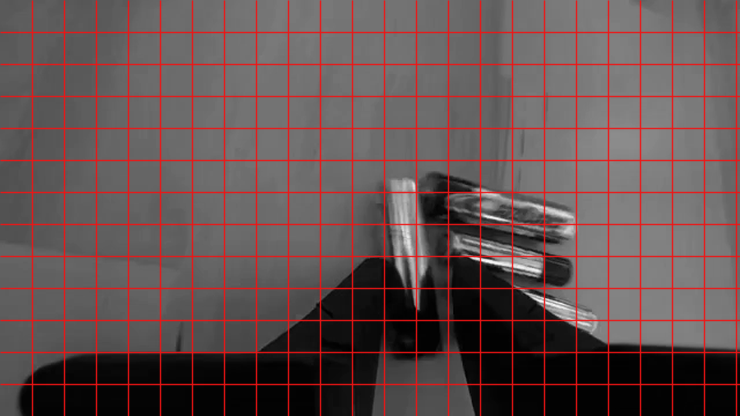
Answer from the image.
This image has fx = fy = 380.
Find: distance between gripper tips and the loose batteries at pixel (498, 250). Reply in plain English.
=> The gap is 1.1 inches.
